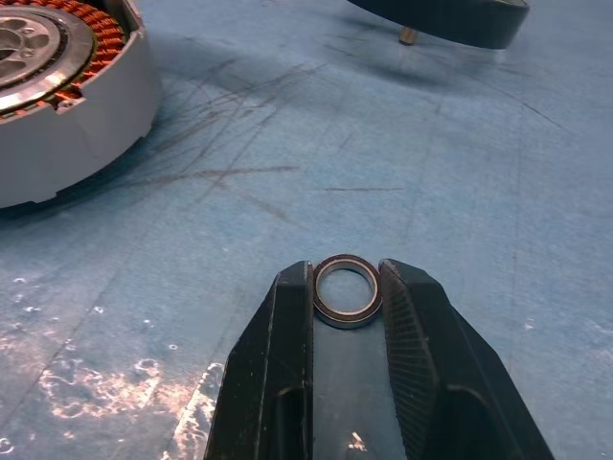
### Which of the point at (119,408) and the point at (260,167) is at the greater distance from the camera?
point at (260,167)

### What's the distance from my viewpoint to the housing at (57,97), in cm?
10

### Which has more distance from the camera: the point at (368,146) or the point at (139,218)?
point at (368,146)

### I'd like the distance from the camera to the point at (335,168). In cm, please.
13

### Please tell me the depth of the point at (410,229) as seen from the camera. In cm, please.
12

### how far away is the housing at (57,97) from the point at (260,167)
In cm, please.
6

### Camera distance of the point at (513,293), in cm?
11

### How distant is the point at (335,168) from the point at (139,218), in cm?
7

